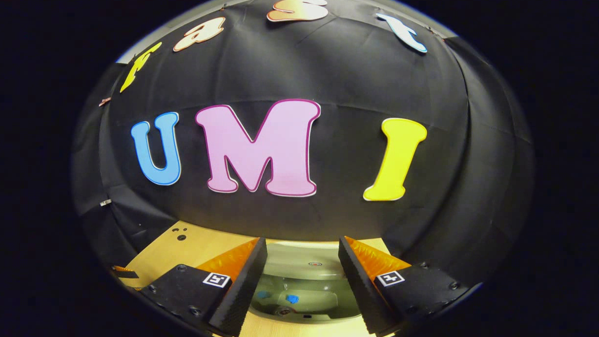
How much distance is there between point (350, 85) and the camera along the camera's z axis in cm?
32.5

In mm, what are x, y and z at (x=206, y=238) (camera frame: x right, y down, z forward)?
(-457, 381, 589)

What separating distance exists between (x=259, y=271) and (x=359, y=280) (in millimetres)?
78

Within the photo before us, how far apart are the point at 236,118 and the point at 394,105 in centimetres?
42.2

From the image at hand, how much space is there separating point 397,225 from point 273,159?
574 mm

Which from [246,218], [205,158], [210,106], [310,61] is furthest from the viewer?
[246,218]

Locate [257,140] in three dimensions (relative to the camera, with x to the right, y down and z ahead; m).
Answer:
(-0.110, -0.082, 0.390)

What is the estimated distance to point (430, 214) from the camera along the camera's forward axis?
0.467 metres

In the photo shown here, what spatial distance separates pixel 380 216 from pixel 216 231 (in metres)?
0.757

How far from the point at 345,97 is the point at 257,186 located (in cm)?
37.0

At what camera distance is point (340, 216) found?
1.627 ft

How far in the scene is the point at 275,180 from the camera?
0.439 m

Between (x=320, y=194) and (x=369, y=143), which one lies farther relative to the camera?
(x=320, y=194)

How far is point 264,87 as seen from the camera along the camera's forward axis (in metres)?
0.339

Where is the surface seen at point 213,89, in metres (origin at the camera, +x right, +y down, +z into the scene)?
(-0.241, -0.253, 0.337)

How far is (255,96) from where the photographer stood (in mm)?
348

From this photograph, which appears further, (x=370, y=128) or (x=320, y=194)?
(x=320, y=194)

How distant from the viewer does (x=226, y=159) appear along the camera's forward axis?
16.42 inches

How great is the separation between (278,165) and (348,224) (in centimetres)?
35.3

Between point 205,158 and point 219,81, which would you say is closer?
point 219,81

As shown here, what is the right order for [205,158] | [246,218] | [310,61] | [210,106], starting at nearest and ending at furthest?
[310,61], [210,106], [205,158], [246,218]

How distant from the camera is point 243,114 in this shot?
365 millimetres

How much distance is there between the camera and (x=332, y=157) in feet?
1.323
